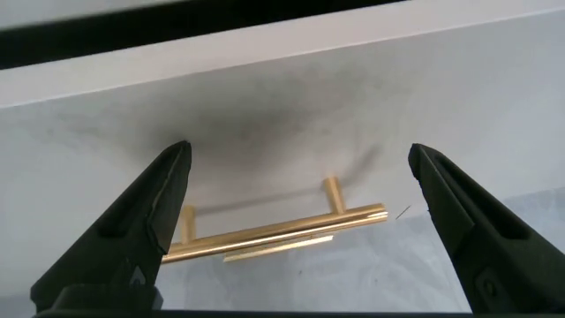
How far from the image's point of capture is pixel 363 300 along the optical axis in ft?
1.937

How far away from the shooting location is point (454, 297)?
57.9cm

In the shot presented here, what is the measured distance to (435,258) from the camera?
60.9 cm

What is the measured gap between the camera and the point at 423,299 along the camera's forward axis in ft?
1.922
